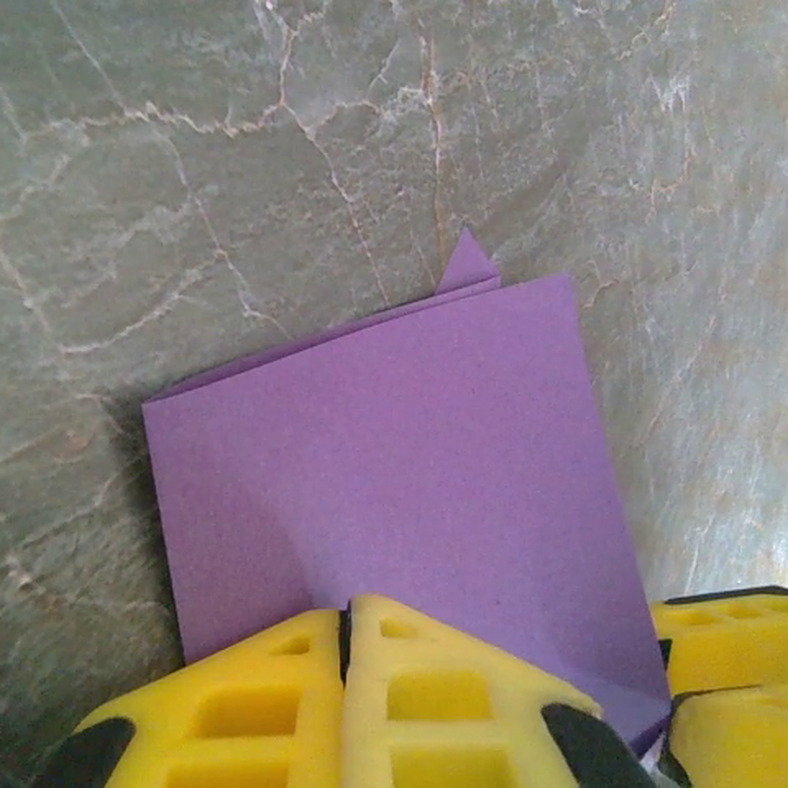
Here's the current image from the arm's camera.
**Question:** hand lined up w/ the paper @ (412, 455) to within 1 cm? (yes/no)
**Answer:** no

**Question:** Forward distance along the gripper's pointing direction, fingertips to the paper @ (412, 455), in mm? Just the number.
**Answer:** 18

